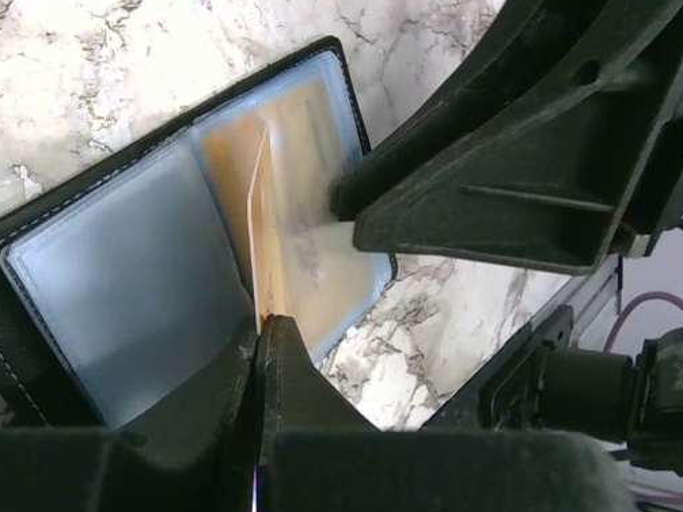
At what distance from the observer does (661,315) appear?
68.5 cm

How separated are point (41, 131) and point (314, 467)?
0.410 ft

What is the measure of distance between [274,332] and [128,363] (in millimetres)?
41

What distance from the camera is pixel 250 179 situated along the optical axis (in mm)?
173

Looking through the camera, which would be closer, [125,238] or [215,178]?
[125,238]

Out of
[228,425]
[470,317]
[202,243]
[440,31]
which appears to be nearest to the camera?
[228,425]

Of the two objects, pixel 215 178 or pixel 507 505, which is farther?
pixel 215 178

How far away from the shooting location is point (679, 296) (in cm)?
67.4

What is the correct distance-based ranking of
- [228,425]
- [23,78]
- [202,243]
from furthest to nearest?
1. [202,243]
2. [23,78]
3. [228,425]

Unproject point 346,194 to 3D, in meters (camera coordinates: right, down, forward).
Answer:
(0.001, -0.021, 0.205)

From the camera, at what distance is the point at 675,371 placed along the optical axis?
1.246ft

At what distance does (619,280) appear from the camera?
2.313 ft

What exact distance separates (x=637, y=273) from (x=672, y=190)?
55.1 centimetres

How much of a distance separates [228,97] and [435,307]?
0.584 feet

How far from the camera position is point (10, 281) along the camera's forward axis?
0.117 m

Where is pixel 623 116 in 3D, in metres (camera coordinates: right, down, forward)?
(0.085, -0.042, 0.184)

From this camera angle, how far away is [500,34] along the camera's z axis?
0.204m

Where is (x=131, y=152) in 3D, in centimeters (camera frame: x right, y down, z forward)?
(-5.4, -2.6, 14.7)

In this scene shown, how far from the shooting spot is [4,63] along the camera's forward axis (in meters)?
0.122

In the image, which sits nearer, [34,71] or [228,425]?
[228,425]

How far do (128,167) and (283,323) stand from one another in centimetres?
5.5

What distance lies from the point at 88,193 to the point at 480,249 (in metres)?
0.124

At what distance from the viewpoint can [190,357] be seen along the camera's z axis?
159 mm
